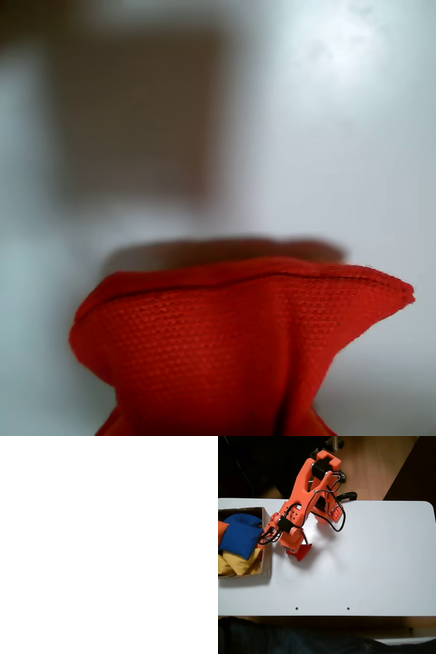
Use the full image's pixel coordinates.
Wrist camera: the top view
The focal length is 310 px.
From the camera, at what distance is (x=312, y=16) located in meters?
0.075

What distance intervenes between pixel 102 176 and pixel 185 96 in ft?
0.112

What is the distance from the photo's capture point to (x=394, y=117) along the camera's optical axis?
81 mm

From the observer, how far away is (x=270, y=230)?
99 millimetres

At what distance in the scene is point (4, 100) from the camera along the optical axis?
0.089 metres

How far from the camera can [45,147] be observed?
94mm

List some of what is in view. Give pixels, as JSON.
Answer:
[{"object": "red beanbag", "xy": [240, 355]}]

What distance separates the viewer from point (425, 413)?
129 millimetres

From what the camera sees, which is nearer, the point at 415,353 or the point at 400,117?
the point at 400,117

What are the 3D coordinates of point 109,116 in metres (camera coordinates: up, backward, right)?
(0.028, -0.089, -0.030)

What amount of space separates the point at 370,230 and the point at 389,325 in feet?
0.134

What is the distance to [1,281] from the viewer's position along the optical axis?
0.376 feet

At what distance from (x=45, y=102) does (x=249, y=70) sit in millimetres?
55

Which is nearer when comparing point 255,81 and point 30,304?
point 255,81

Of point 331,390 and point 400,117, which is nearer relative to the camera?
point 400,117

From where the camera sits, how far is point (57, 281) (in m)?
0.113

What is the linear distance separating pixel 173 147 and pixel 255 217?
32 millimetres

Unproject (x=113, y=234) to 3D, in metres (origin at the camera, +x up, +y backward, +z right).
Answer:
(-0.005, -0.104, -0.033)
